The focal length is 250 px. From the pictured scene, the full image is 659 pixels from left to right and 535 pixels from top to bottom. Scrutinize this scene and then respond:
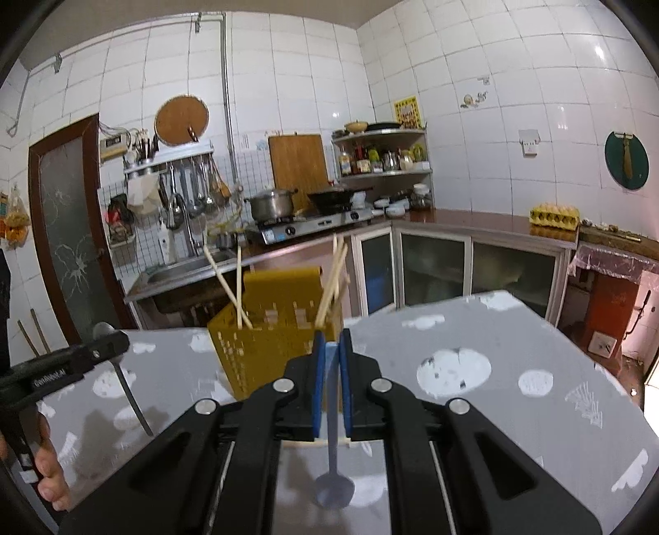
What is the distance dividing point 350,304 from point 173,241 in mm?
1195

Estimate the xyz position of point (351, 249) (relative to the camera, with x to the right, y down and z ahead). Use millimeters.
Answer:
(123, -118, 1443)

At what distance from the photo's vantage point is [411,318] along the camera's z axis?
17.80 inches

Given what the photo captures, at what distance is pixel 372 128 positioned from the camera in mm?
1690

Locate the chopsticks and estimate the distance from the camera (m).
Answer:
(331,284), 0.308 m

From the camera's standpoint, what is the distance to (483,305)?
443 millimetres

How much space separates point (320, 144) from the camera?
1792 millimetres

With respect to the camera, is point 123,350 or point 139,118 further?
point 139,118

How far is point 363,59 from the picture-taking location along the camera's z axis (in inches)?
72.49

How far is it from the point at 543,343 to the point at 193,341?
66.0 centimetres

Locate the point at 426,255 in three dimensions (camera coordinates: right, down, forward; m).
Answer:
(0.571, -0.089, 1.434)

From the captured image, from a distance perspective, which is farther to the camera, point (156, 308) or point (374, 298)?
point (374, 298)

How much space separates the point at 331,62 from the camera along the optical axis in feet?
5.533

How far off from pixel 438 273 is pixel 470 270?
0.774 ft

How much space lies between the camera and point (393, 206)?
5.827 feet

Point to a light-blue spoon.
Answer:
(333,489)

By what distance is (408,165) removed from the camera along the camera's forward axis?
1731mm

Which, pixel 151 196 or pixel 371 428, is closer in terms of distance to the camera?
pixel 371 428

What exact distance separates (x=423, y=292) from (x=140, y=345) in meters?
1.509
